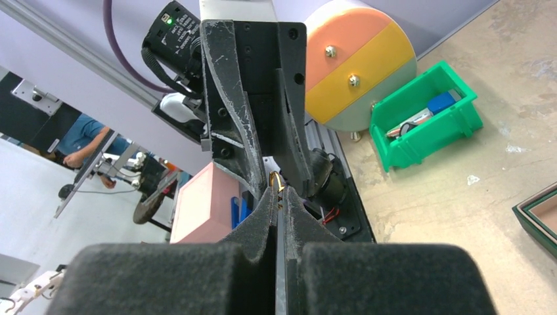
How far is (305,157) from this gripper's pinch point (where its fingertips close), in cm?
2.9

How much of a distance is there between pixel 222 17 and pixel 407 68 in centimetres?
43.7

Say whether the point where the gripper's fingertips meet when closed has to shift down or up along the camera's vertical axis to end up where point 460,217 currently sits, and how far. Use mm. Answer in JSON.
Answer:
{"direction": "down", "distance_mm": 66}

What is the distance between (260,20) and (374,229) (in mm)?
414

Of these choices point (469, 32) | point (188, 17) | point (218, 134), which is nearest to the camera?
point (218, 134)

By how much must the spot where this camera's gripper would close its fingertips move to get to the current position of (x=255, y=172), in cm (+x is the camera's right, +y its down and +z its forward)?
(-1.4, -1.0, 0.8)

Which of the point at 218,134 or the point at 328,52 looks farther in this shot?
the point at 328,52

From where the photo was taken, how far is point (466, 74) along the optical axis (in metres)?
0.539

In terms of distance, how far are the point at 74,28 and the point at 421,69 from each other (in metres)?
0.823

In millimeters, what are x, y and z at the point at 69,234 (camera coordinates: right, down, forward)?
(-1762, 595, 2315)

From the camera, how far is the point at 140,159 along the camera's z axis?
1.523 metres

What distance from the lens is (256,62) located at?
8.01 inches

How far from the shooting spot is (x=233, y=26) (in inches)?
7.34

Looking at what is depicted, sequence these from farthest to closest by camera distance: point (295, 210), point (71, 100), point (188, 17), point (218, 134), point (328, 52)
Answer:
point (71, 100) > point (328, 52) > point (188, 17) > point (218, 134) > point (295, 210)

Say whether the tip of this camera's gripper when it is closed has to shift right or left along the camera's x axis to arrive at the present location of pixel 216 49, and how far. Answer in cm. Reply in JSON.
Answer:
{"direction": "left", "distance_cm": 4.1}

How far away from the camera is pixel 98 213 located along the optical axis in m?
2.494

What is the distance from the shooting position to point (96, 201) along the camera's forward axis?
8.241 feet

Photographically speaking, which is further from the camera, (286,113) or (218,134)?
(218,134)

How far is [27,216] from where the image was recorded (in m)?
2.181

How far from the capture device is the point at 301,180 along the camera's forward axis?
161 millimetres

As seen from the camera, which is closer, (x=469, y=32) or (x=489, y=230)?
(x=489, y=230)

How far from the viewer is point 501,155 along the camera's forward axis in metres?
0.421

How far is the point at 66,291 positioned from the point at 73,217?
2.950 meters

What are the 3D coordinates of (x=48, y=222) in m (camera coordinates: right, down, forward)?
(-1.878, 0.479, 2.253)

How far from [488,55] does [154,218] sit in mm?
2279

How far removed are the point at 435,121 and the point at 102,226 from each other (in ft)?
9.227

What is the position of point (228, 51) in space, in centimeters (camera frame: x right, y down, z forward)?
(-3.6, -7.1, 18.3)
